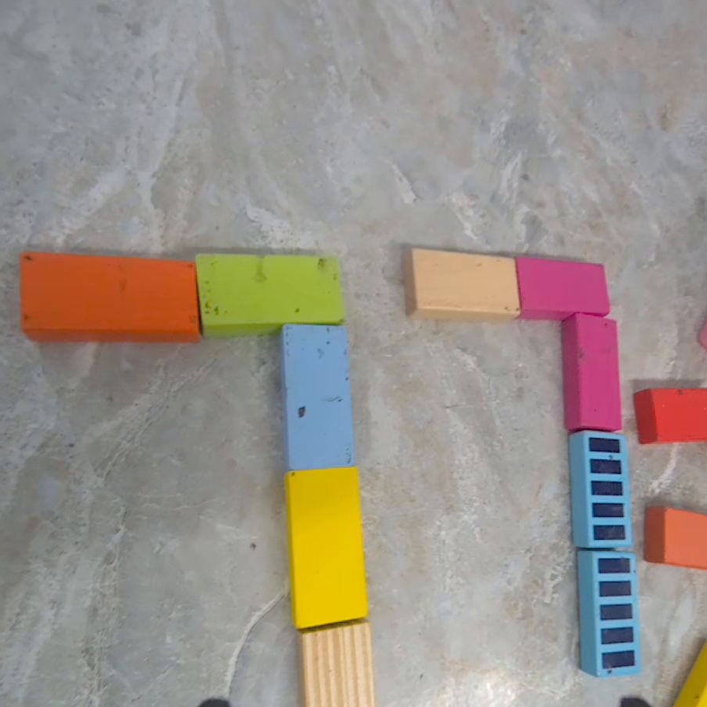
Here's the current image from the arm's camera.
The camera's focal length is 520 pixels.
1. Tell me how wide the green block near [269, 292] is. Reply in plain English.
It's about 3.2 cm across.
2. Judging from the image, how far is the green block near [269, 292] from the orange block near [108, 297]? Reply in plain English.
Best guess: 6.1 cm.
3. Let me know the length of the green block near [269, 292]. Reply in plain English.
6.0 cm end to end.
